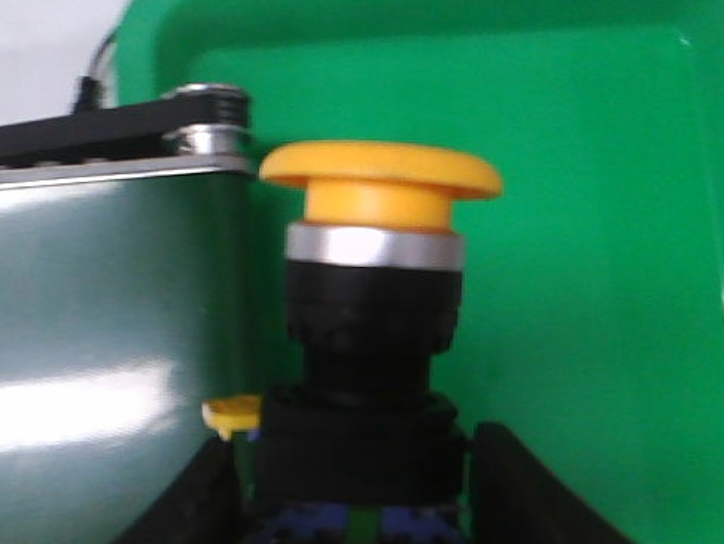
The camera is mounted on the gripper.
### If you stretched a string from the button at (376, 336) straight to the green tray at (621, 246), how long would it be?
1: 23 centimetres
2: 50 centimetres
1

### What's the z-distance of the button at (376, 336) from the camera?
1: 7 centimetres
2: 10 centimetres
2

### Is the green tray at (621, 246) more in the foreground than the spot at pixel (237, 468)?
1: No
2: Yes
1

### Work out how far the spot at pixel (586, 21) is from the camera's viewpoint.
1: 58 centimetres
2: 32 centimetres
2

